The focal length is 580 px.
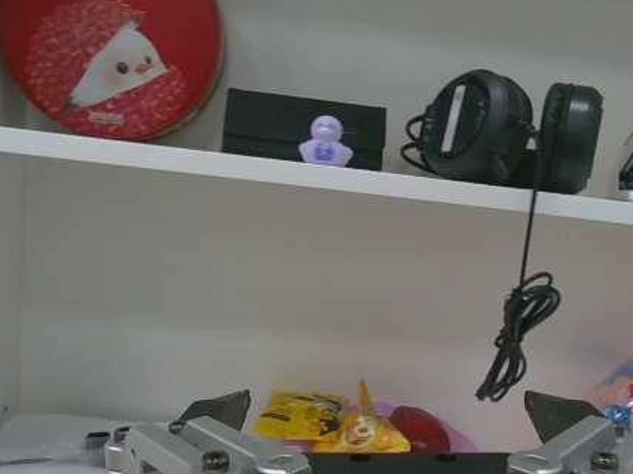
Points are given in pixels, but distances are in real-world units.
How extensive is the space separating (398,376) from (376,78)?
1.206 ft

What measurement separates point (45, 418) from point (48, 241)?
0.205m

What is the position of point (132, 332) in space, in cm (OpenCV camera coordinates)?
(-22.1, 11.6, 71.6)

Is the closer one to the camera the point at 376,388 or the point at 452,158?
the point at 452,158

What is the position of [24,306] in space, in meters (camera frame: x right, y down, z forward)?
(-0.345, 0.084, 0.709)

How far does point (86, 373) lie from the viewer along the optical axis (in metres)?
0.721

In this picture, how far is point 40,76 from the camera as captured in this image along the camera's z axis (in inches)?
23.84

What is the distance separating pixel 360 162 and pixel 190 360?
326mm

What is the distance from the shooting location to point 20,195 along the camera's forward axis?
27.21 inches

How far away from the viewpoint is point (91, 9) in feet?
1.970

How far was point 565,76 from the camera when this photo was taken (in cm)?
69.0

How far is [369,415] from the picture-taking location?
61.8 centimetres

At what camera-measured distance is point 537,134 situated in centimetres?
47.7

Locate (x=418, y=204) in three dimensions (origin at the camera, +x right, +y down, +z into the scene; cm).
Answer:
(12.3, -3.9, 69.9)

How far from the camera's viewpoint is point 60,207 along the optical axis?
69.5cm

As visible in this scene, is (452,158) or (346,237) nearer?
(452,158)

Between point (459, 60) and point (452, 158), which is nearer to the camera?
point (452, 158)

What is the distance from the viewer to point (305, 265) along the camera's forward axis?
0.708 metres

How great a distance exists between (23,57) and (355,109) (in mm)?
333

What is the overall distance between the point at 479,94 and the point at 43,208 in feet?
1.654

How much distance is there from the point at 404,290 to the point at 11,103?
484 millimetres
